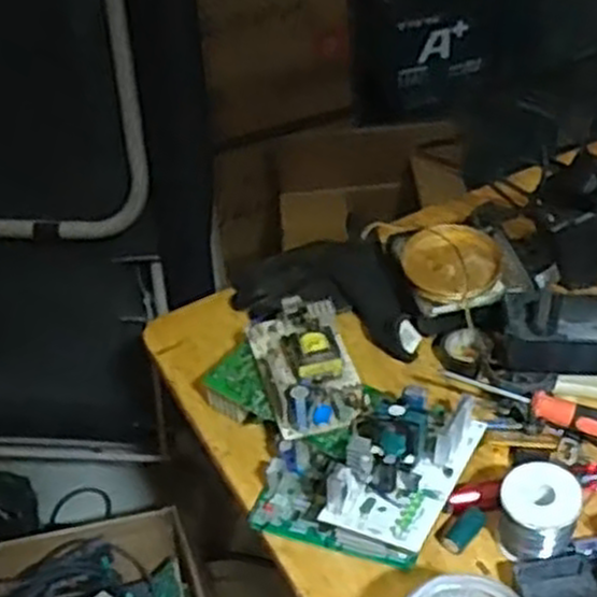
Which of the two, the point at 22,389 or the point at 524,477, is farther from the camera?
the point at 22,389

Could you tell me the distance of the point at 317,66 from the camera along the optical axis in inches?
54.03

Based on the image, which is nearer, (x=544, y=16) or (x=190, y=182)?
(x=190, y=182)

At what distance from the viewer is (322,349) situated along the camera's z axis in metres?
0.628

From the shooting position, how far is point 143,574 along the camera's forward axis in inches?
41.84

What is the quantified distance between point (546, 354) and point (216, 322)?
0.291 m

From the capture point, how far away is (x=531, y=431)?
0.616m

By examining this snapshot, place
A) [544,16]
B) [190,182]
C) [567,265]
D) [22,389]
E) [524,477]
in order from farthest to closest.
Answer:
[544,16] → [22,389] → [190,182] → [567,265] → [524,477]

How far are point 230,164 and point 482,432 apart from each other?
861 millimetres

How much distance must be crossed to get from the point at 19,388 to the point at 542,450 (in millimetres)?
801

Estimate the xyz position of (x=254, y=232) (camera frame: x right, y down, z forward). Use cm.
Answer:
(-6.8, -10.2, 144.6)

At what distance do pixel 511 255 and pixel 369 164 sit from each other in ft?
2.295

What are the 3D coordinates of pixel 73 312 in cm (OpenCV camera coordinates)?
(-29.4, 2.4, 117.2)

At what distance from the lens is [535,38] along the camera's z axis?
1394 millimetres

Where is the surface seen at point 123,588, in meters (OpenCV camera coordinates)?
(-0.217, 0.362, 1.041)

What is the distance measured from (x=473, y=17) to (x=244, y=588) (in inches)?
35.28

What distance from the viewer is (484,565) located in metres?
0.551

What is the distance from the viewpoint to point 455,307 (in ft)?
2.259

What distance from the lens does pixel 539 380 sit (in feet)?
2.069

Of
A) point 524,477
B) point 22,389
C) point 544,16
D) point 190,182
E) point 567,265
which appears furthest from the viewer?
point 544,16

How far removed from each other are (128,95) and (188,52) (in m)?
0.074

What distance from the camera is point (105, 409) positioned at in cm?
121.4
